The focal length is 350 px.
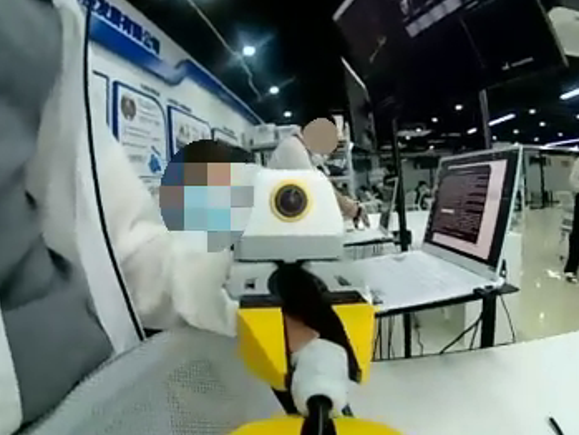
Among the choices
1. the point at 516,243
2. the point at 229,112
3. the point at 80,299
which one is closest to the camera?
the point at 80,299

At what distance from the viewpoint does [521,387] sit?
419mm

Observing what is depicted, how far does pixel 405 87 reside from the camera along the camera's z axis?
79.2 cm

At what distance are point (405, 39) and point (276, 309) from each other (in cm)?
74.3

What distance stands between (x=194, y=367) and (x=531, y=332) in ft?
8.538

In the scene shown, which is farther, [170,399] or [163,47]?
[163,47]

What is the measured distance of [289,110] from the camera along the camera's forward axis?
471.8 centimetres

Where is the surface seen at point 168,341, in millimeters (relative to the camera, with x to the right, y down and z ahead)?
(-108, 104, 279)

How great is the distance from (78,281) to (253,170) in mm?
159

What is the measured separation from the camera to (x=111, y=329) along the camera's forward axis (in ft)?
0.814

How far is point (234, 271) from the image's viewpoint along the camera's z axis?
22.5cm

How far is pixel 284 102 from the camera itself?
469.8cm

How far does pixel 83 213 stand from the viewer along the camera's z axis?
254 millimetres

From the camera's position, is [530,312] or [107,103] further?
[530,312]

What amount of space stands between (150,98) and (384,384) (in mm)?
2536

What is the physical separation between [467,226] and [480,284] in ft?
0.534

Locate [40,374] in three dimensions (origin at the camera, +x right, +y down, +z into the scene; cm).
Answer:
(-15.1, 8.5, 15.3)

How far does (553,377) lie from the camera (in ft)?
1.366

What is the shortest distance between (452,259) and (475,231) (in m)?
0.097

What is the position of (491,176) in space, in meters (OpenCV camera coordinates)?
(0.386, -0.089, 0.592)

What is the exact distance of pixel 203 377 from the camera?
0.291 meters

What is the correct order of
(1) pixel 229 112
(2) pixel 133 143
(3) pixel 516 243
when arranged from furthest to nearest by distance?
(1) pixel 229 112, (2) pixel 133 143, (3) pixel 516 243
